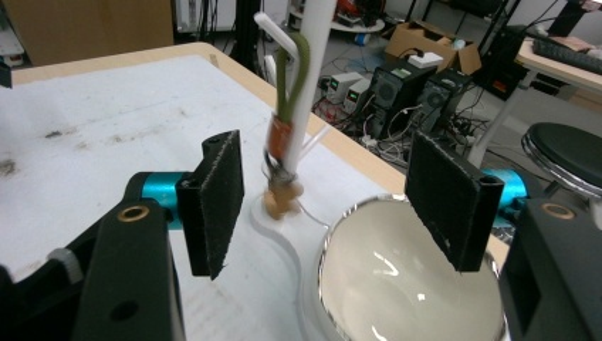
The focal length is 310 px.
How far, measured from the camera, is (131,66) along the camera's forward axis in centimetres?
53.4

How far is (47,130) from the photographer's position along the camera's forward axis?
38.3cm

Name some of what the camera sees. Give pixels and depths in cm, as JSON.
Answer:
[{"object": "charm", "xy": [280, 196], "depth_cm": 30.0}, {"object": "bowl", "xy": [405, 291], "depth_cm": 27.3}]

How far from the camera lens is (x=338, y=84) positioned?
5.835ft

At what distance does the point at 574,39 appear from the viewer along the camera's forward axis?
4.173 feet

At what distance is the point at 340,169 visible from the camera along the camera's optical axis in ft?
1.380

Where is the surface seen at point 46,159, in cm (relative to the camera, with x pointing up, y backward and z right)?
(1.2, -34.8, -28.9)

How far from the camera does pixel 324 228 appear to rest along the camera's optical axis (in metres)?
0.324

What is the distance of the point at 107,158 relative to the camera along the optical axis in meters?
0.365

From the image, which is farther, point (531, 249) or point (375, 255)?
point (375, 255)

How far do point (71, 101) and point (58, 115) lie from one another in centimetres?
3.6

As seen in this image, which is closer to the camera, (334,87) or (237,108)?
(237,108)

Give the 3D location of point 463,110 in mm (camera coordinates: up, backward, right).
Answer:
(388, -1987, 1054)

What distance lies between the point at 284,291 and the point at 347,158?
22.3 centimetres

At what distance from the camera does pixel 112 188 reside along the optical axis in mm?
335

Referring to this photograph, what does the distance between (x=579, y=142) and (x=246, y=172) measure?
38.28 inches

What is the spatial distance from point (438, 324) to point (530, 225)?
21.9 cm

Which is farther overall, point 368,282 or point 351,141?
point 351,141
